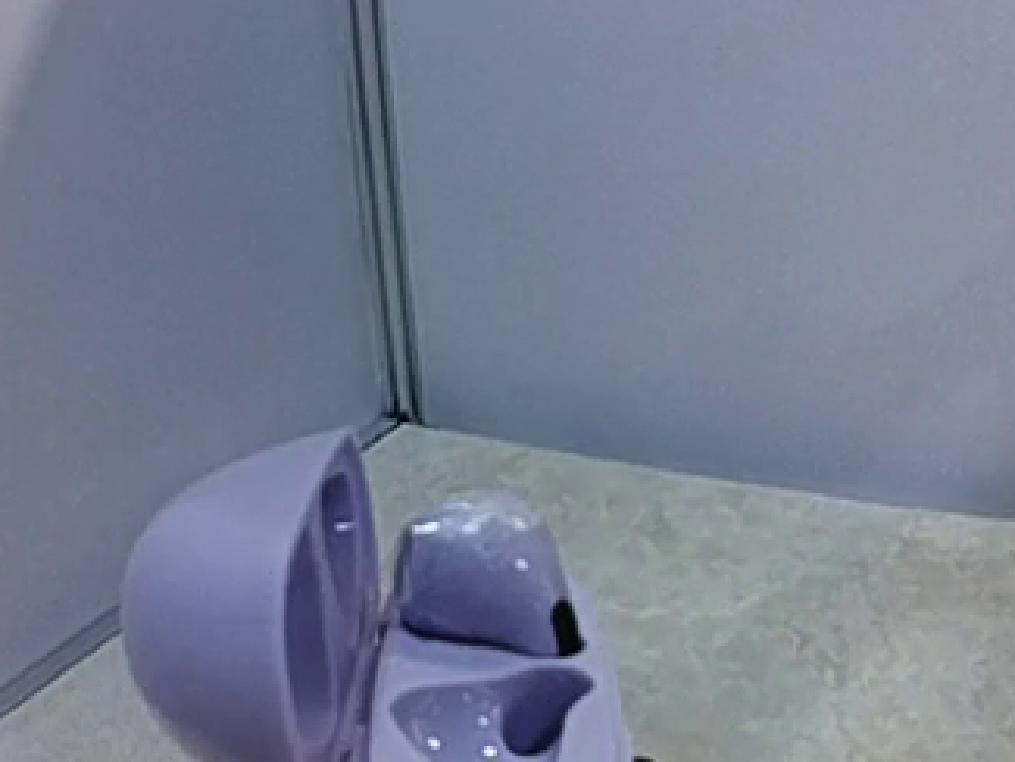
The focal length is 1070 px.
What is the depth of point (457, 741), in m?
0.07
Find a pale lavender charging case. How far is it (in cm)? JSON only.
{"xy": [485, 757], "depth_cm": 7.2}
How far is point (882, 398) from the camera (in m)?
0.85
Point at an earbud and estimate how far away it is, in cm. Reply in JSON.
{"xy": [479, 579], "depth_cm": 8.8}
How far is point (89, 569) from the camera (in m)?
0.75
